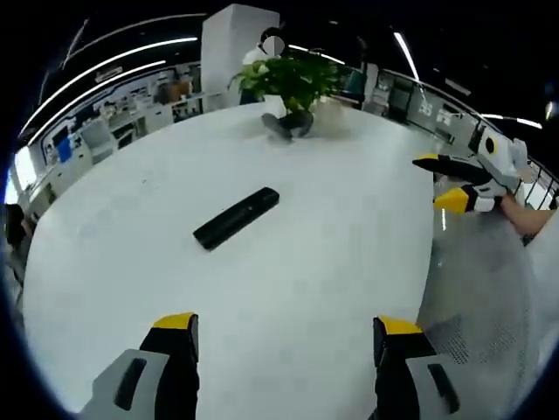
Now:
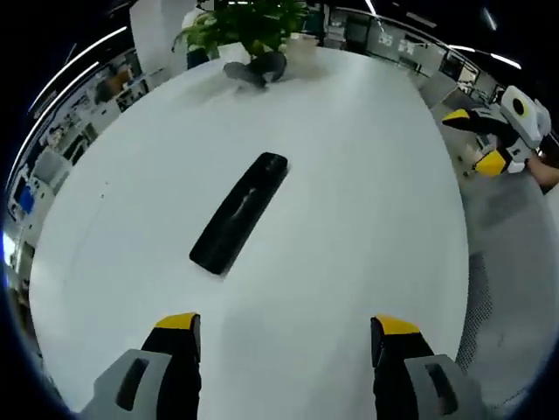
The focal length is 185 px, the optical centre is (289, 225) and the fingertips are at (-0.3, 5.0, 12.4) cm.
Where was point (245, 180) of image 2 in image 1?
[248, 200]
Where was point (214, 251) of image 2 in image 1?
[211, 236]
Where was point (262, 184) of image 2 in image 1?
[257, 206]
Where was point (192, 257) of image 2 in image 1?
[195, 234]
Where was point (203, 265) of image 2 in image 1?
[201, 242]
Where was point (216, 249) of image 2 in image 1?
[212, 235]
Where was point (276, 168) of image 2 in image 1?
[270, 200]
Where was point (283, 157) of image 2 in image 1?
[278, 194]
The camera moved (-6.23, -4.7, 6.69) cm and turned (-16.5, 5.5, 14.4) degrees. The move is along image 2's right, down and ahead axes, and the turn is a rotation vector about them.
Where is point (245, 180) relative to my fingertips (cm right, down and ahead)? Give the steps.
In image 1: (248, 200)
Lens distortion: small
Without the rotation = (248, 200) rotated by (16.5, -5.5, -14.4) degrees = (212, 156)
Shift in x = 212 − 245 = -33 px
Pixels from centre = 212 − 289 = -77 px
Depth = (focal length × move right − pixels from centre × move ahead) ÷ shift = (185 × (-6.23) − (-77) × 6.69) ÷ (-33) = (-1152.55 − (-515.13)) ÷ (-33) = -637.42 ÷ (-33) = 19.3 cm
Right of the camera ≈ -4.7 cm
Down from the camera ≈ -4.8 cm
Offset = (right, down, depth) − fingertips = (-4.7, -4.8, 19.3) − (-0.3, 5.0, 12.4) = (-4.4, -9.8, 6.9) cm
If I closed now, would that point be between the fingertips? no
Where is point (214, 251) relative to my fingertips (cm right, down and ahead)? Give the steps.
In image 1: (211, 236)
Lens distortion: small
Without the rotation = (211, 236) rotated by (16.5, -5.5, -14.4) degrees = (187, 205)
Shift in y = 205 − 251 = -46 px
Pixels from centre = 205 − 225 = -20 px
Depth = (focal length × move down − pixels from centre × move ahead) ÷ shift = (185 × (-4.7) − (-20) × 6.69) ÷ (-46) = (-869.5 − (-133.8)) ÷ (-46) = -735.7 ÷ (-46) = 16.0 cm
Right of the camera ≈ -6.9 cm
Down from the camera ≈ 2.4 cm
Offset = (right, down, depth) − fingertips = (-6.9, 2.4, 16.0) − (-0.3, 5.0, 12.4) = (-6.6, -2.6, 3.6) cm
If I closed now, would that point be between the fingertips? no
